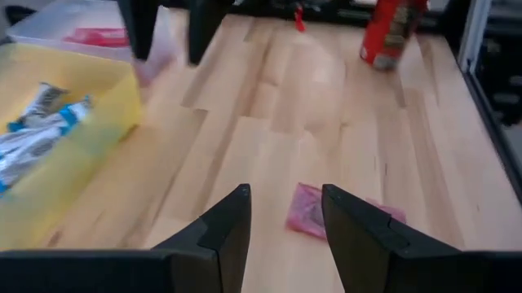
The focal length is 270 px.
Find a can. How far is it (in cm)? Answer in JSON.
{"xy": [397, 13], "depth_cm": 34.6}
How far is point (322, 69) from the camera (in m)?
0.42
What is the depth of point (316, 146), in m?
0.32
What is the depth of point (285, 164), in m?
0.30
